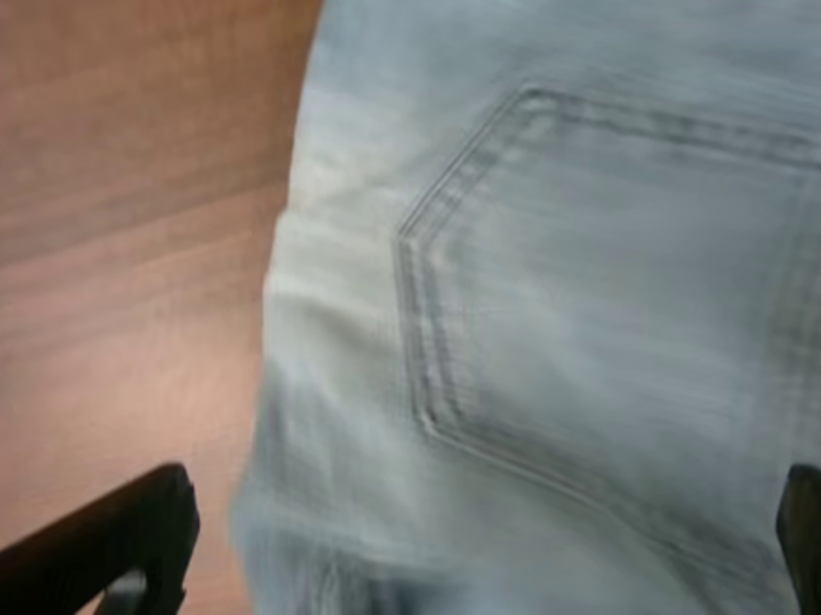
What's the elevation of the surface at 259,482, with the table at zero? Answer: 0.0 cm
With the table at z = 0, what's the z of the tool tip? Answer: 9.7 cm
